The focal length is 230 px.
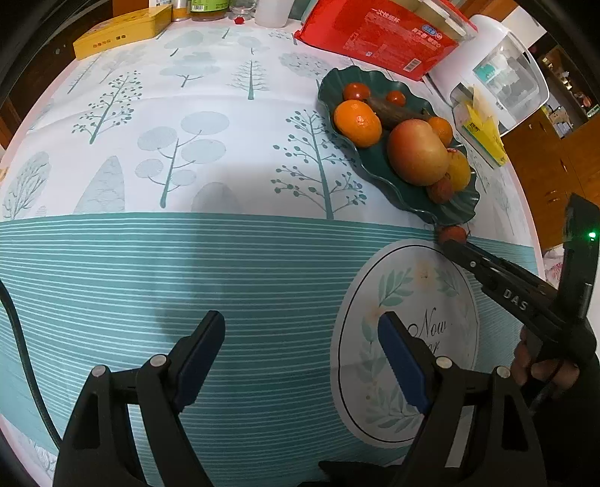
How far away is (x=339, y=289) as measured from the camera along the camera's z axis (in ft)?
0.542

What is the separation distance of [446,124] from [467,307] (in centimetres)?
20.6

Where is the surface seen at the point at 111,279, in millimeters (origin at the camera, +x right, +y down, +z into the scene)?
(-127, 17, 118)

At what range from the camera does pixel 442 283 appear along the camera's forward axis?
200 mm

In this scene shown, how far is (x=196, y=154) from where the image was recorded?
159mm

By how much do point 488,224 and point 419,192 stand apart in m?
0.174

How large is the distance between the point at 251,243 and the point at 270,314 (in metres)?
0.049

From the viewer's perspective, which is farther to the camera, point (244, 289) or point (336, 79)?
point (336, 79)

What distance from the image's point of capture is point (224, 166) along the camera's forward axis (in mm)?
163

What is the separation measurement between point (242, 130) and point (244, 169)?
44 millimetres

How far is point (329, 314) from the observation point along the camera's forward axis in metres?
0.158

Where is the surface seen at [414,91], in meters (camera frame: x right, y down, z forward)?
(0.218, -0.307, 0.315)

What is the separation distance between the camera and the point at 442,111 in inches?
13.06

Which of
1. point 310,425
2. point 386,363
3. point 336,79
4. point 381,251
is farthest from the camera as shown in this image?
point 336,79

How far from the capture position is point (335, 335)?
155 millimetres

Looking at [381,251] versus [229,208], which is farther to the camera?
[381,251]

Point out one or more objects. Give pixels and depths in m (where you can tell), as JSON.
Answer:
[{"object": "yellow tissue box", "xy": [483, 131]}, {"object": "red paper-cup package", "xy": [375, 33]}, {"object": "apple", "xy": [416, 151], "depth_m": 0.166}, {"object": "round printed mat", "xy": [390, 256], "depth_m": 0.187}, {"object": "dark green wavy plate", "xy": [379, 165], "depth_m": 0.203}]

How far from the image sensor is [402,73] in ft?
1.045
